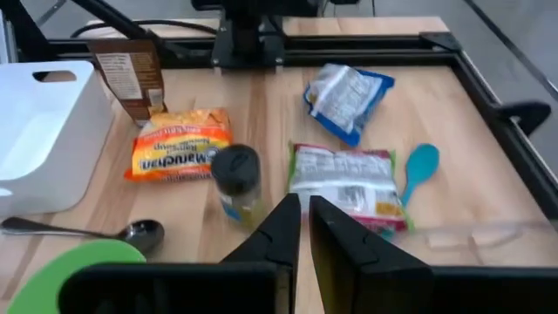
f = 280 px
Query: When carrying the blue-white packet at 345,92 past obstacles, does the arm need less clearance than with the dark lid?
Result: No.
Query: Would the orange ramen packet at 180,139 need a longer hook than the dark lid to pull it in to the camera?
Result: Yes.
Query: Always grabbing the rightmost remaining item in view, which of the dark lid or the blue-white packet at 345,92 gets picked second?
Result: The dark lid.
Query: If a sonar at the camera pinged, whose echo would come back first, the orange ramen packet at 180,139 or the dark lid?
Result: The dark lid.
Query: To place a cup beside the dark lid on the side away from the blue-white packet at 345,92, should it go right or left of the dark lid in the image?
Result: Left.
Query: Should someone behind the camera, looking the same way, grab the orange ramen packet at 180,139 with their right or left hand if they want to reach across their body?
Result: Right.
